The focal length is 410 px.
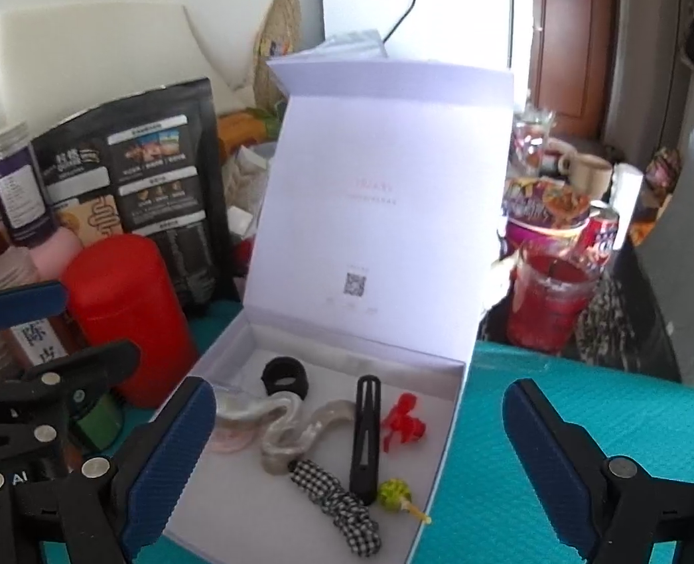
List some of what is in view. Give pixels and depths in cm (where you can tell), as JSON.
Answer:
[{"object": "black flat clip", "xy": [365, 436], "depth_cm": 31.5}, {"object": "black ring", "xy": [286, 377]}, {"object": "red canister", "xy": [127, 313], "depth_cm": 29.9}, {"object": "red flower clip", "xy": [402, 423], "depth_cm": 31.0}, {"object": "clear wavy hair clip", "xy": [296, 429]}, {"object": "checkered scrunchie", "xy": [346, 509], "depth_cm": 25.5}]

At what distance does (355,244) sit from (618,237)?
45.3cm

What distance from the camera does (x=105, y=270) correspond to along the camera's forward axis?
299mm

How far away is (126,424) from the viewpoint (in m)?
0.345

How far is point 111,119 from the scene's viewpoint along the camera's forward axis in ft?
1.103

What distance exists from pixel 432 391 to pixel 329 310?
119 mm

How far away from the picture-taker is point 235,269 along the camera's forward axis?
0.464 meters

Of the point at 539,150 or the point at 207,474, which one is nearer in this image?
the point at 207,474

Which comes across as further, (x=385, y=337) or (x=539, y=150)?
(x=539, y=150)

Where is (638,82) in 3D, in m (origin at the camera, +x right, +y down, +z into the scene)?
(2.251, -1.528, 2.286)

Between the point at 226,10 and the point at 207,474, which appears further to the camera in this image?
the point at 226,10

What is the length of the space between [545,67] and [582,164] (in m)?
3.148

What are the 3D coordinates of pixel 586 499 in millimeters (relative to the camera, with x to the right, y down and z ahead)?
(47, 43, 62)

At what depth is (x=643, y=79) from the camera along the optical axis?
220.6cm

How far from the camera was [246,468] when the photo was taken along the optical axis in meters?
0.313

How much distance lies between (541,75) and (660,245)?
10.184 ft

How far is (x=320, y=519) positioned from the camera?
0.904ft

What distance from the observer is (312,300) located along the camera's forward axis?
1.207 feet
